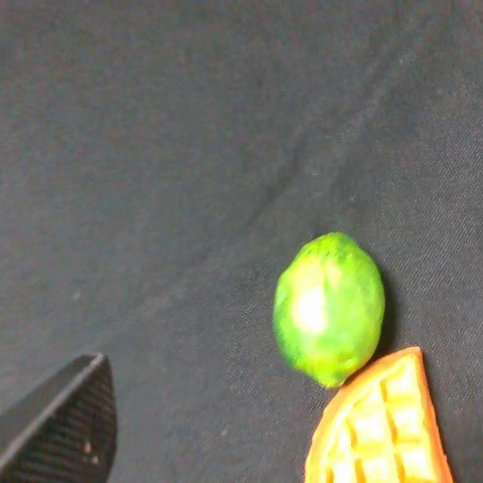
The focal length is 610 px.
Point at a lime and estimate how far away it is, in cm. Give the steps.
Pixel: (329, 309)
Edge pixels: (289, 362), (371, 257)
Size in the image = sqrt((371 - 289)**2 + (362 - 257)**2) = 133 px
Real size ~ 7.8 cm
Depth = focal length * real size / size in the image = 610 * 7.8 / 133 = 35.8 cm
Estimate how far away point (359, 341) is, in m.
0.340
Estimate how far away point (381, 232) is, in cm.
40.3
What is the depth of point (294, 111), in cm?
42.2
